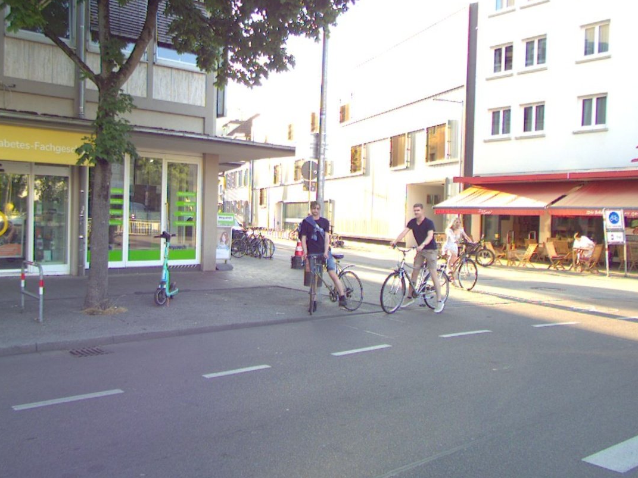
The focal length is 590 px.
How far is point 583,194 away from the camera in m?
24.1

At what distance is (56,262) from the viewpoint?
42.3ft

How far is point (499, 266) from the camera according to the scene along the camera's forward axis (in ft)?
73.8

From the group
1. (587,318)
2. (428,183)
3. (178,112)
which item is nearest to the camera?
(587,318)

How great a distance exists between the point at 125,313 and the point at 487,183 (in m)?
22.7

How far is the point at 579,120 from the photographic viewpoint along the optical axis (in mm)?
26446

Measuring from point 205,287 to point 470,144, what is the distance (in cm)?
2095

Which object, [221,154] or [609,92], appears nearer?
[221,154]

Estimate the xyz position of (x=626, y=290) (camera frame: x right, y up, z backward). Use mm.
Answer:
(6847, -1121, -14746)

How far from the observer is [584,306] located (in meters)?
11.7

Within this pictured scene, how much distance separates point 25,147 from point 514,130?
23.0 m

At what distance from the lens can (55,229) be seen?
13.3m

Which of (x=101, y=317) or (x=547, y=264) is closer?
(x=101, y=317)

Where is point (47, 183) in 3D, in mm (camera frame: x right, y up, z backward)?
(-6652, 1308, -13640)

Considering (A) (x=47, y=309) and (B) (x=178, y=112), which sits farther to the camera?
(B) (x=178, y=112)

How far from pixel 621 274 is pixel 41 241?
684 inches

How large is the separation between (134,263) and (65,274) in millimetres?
1827

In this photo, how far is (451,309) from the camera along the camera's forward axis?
1074 cm

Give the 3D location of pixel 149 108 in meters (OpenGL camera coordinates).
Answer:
(-4.20, 3.13, -14.18)

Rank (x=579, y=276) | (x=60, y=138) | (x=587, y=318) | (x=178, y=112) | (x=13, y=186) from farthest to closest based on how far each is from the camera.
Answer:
(x=579, y=276)
(x=13, y=186)
(x=178, y=112)
(x=60, y=138)
(x=587, y=318)

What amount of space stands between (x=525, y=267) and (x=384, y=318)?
46.2ft

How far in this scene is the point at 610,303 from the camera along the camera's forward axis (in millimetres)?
12257

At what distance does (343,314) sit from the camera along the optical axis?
32.9ft
